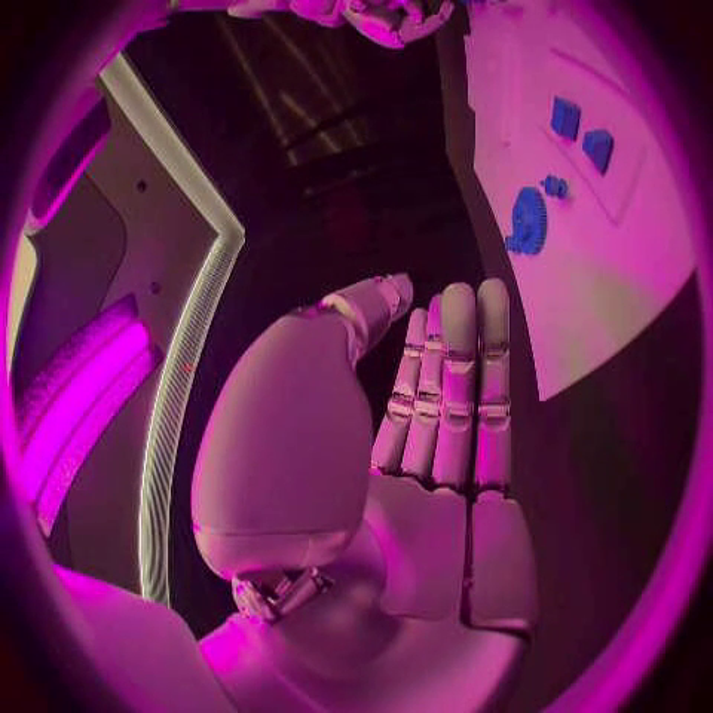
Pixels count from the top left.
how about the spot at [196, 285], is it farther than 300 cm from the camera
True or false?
False.

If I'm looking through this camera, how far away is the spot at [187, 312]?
124 cm.

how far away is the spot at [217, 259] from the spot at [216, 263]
About 4 cm, straight-line.

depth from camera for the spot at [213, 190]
Approximately 131 cm.

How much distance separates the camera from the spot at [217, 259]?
The camera is 147 cm from the spot at [217, 259].

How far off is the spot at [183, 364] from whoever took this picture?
It's 120 cm away.

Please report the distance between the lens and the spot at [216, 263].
Approximately 146 cm.

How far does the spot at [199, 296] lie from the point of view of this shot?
I'd estimate 134 cm.

